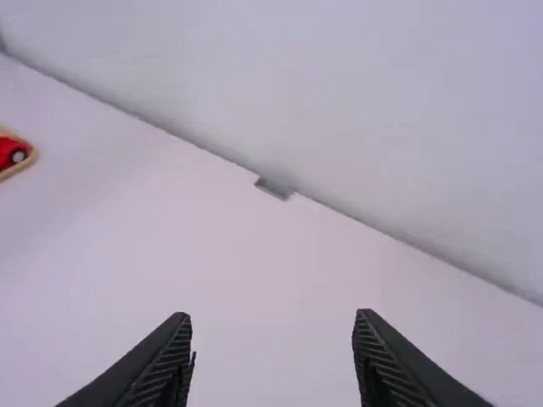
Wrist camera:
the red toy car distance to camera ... 516mm
